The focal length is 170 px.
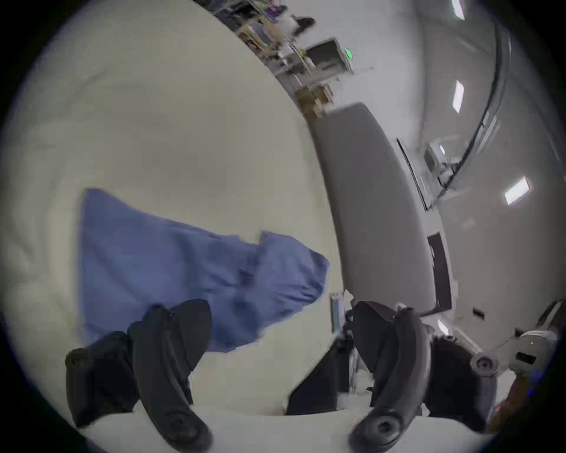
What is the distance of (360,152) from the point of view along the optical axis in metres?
0.928

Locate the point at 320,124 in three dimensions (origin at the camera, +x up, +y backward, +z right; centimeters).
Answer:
(80.7, -113.9, 29.4)

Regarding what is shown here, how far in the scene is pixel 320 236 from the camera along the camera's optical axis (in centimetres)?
67.0

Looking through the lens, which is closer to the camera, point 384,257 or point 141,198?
point 141,198

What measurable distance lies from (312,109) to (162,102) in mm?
5388

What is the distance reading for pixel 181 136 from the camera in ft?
0.654

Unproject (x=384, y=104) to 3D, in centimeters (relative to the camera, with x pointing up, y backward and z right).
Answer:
(532.1, -509.0, 437.9)

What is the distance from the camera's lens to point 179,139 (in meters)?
0.196

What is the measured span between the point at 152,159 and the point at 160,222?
0.083 m

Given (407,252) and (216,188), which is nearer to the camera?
(216,188)

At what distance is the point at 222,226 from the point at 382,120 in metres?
9.123

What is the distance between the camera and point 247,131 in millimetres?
370

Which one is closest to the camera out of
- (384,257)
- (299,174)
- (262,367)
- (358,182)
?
(262,367)

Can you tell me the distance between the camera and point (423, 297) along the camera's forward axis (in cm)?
60.3

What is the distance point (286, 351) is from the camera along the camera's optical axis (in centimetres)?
29.2

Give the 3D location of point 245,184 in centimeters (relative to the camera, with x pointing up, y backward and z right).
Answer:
(8.4, -31.9, -7.4)

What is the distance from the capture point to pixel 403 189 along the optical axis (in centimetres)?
75.9

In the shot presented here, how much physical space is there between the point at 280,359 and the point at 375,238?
755 mm

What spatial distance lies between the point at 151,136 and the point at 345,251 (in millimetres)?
918

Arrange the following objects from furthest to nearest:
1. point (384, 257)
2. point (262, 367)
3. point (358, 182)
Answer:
point (358, 182)
point (384, 257)
point (262, 367)

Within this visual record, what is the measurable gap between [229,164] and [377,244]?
31.68 inches

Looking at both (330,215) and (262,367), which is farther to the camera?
(330,215)

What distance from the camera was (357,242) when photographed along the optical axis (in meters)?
0.847
